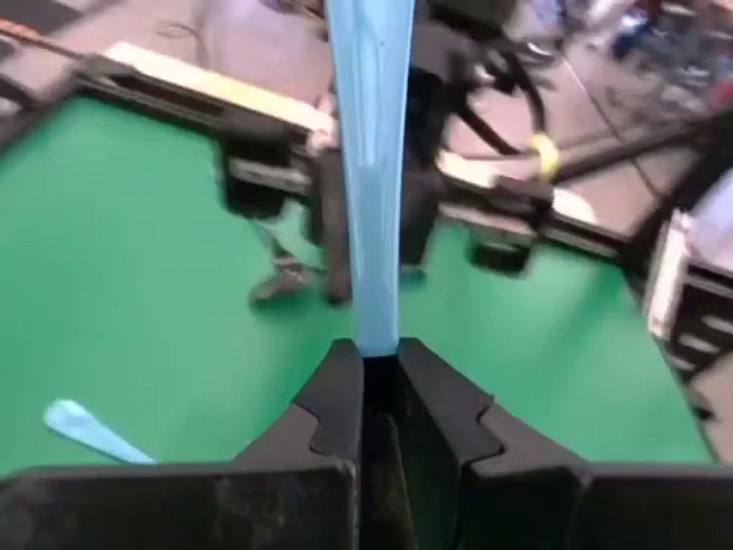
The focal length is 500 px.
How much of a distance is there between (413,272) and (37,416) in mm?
359

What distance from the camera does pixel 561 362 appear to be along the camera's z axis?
0.50 m

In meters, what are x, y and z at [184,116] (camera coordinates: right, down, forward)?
(-0.220, -0.189, 0.580)

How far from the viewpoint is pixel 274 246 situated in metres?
0.48

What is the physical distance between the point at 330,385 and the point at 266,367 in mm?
315

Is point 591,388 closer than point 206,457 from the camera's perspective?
No

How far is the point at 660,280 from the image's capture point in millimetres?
606

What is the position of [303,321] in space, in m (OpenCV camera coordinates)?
(-0.056, 0.041, 0.427)

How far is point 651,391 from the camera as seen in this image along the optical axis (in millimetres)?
516

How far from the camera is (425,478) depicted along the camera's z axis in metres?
0.07

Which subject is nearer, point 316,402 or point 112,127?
point 316,402

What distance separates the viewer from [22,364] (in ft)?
1.03

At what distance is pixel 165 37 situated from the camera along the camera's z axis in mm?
2463

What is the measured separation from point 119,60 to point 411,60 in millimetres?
515

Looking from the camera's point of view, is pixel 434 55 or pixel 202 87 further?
pixel 202 87

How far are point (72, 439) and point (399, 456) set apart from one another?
0.931 feet

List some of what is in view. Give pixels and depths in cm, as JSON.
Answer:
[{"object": "blue-handled utensil", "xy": [368, 182], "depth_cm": 9.7}]

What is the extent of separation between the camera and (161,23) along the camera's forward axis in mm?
2555
